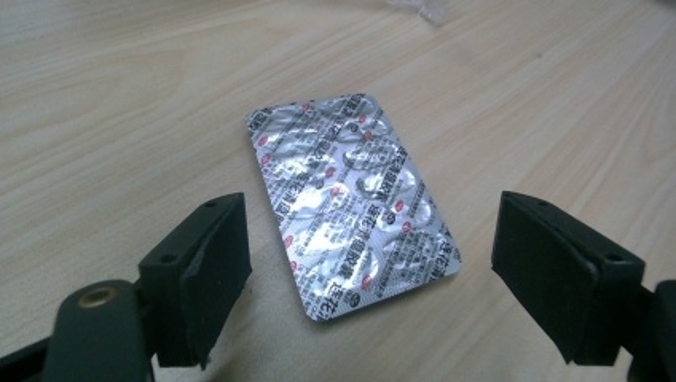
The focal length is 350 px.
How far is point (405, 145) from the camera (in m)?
0.15
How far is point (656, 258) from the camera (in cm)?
14.4
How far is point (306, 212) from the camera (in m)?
0.12
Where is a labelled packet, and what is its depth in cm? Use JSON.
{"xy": [369, 242], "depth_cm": 11.4}
